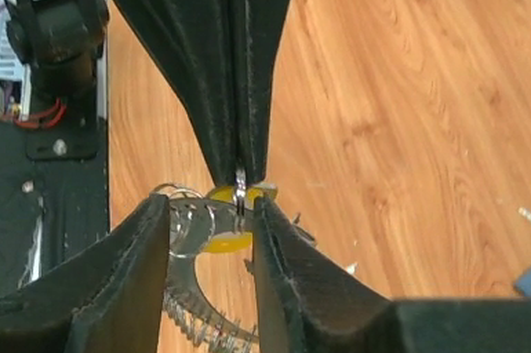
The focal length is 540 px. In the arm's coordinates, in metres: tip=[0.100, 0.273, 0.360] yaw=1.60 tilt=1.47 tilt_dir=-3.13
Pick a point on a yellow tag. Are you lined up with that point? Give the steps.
Yellow tag: at (226, 244)
Going straight down, the gripper lands at: (202, 245)
Offset right in the image ≈ 0.008 m
Offset up in the image ≈ 0.002 m
Image right, in the arm's axes = (cos(yaw), sin(yaw)) = (cos(1.60), sin(1.60)) = (-0.029, 1.000)
Image up, in the arm's axes = (-sin(yaw), cos(yaw)) = (-1.000, -0.029)
Move = offset right × image right + offset up × image up = 0.008 × (-0.029, 1.000) + 0.002 × (-1.000, -0.029) = (-0.002, 0.008) m
Target = tip + move = (0.100, 0.273) + (-0.002, 0.008) = (0.098, 0.281) m
Distance to move = √((-0.002)² + 0.008²) = 0.008 m
Lined up (within 0.02 m)? 0.008 < 0.02, so yes
